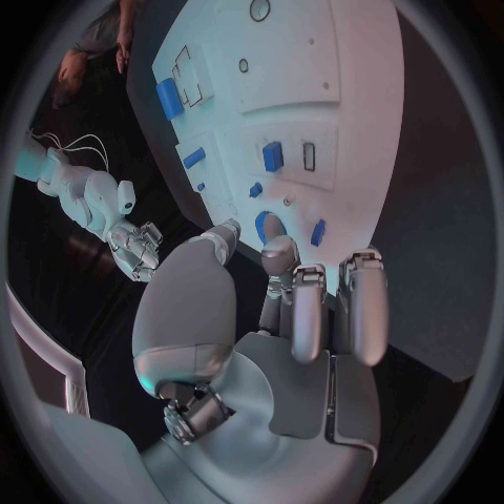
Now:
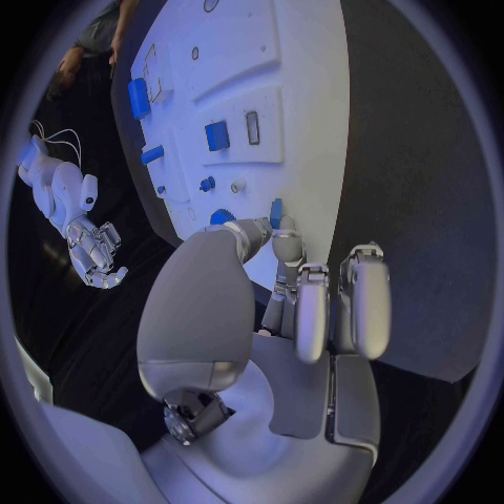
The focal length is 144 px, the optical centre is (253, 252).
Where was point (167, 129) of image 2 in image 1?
[208, 134]
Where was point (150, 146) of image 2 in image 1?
[189, 149]
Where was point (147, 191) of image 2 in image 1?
[178, 182]
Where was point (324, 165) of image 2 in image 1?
[368, 200]
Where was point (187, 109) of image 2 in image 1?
[232, 118]
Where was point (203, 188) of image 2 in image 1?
[252, 195]
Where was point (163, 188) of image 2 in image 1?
[202, 185]
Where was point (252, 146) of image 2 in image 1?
[307, 171]
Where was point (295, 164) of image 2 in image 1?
[344, 193]
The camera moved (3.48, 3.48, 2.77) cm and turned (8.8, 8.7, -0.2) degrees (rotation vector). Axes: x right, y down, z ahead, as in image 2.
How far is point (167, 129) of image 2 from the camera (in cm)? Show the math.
In image 1: (208, 134)
Lens distortion: too large to triangulate
Depth by eye ≈ 16.6 cm
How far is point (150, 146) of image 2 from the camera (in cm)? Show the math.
In image 1: (189, 149)
Lens distortion: too large to triangulate
Depth by eye ≈ 20.5 cm
